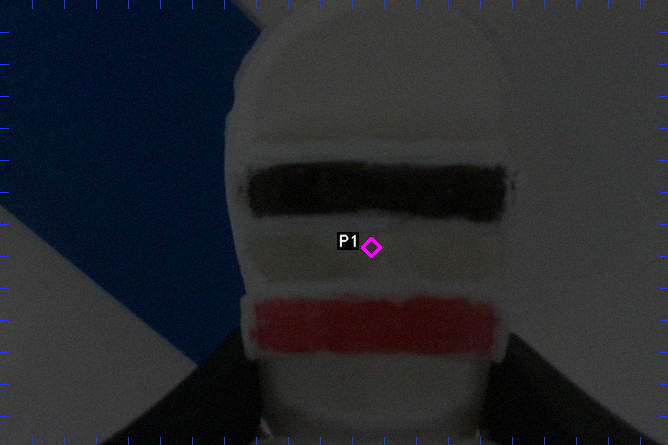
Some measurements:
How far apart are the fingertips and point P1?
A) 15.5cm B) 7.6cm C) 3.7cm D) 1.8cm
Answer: C) 3.7cm
